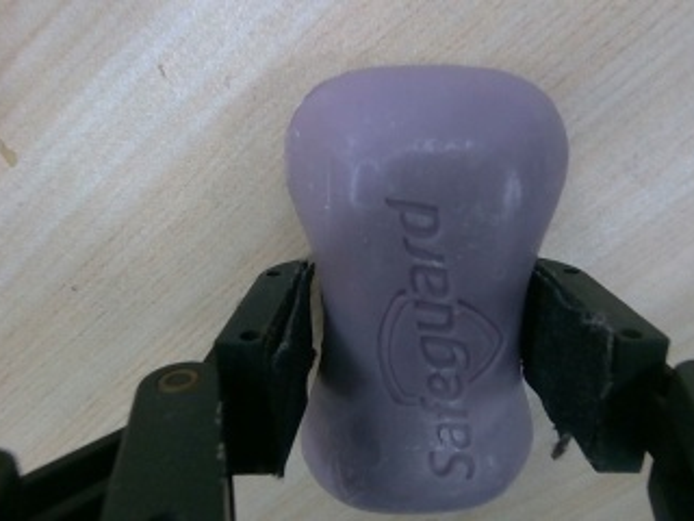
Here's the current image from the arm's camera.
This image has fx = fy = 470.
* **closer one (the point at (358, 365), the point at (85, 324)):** the point at (358, 365)
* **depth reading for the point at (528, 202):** 7 cm
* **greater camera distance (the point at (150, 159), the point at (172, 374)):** the point at (150, 159)
